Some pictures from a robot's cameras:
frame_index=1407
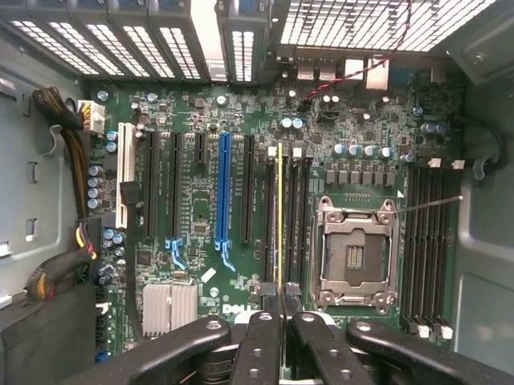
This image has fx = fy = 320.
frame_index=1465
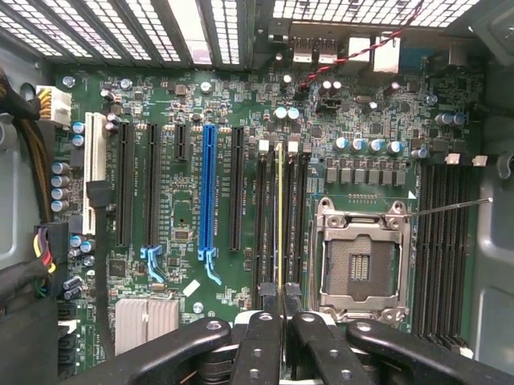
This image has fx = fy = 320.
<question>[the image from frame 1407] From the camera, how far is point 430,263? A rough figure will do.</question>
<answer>Roughly 28 centimetres</answer>
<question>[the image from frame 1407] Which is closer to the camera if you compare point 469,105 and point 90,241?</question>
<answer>Point 90,241</answer>
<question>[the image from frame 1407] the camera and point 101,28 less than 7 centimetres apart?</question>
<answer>Nope</answer>
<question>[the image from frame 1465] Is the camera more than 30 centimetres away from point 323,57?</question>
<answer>Nope</answer>
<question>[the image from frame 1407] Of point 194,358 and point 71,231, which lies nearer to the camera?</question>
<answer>Point 194,358</answer>
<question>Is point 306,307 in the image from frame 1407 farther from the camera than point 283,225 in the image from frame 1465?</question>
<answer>Yep</answer>
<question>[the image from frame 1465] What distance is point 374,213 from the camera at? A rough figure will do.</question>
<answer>Roughly 24 centimetres</answer>
